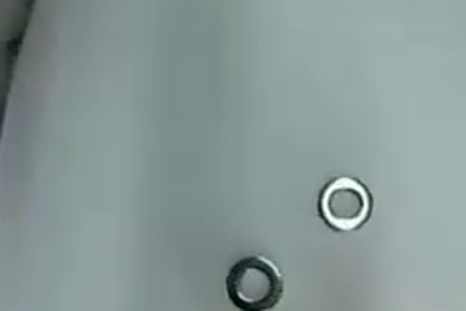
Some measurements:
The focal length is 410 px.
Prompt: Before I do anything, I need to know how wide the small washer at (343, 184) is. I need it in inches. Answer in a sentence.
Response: I'd estimate 0.7 inches.

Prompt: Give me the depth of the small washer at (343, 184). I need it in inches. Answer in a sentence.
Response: The small washer at (343, 184) sits about 5.6 inches away.

